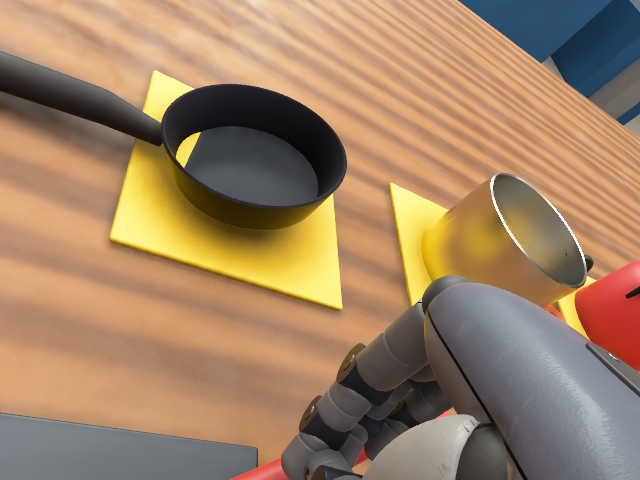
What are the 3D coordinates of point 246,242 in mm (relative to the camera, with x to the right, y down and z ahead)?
(-49, 2, 335)

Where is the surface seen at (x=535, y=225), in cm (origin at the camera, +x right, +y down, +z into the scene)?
(20.3, -1.4, 47.6)

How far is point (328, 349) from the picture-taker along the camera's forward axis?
1.091 feet

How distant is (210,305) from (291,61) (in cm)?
30.5

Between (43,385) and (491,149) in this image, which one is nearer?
(43,385)

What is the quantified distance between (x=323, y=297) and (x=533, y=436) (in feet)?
0.879

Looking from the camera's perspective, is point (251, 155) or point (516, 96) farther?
point (516, 96)

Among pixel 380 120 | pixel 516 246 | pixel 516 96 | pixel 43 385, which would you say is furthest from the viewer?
pixel 516 96

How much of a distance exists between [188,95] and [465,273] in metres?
0.251

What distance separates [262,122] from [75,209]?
0.157 m

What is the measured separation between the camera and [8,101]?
0.295 m

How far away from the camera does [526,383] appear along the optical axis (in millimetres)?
92

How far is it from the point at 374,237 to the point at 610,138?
0.977 metres

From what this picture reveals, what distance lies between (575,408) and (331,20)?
0.614m

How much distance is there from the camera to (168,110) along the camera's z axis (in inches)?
12.84

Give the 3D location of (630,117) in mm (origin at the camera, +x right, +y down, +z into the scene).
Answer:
(3378, -1333, 5505)

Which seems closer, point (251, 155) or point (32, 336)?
point (32, 336)

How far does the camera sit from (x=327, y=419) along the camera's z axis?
0.172m

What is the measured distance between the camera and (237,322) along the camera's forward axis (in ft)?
0.994

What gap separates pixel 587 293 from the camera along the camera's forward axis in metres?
0.564

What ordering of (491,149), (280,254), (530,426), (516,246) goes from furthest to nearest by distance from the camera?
(491,149) > (516,246) > (280,254) > (530,426)

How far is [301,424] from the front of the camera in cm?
18.1

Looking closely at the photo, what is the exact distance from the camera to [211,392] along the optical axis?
270 millimetres
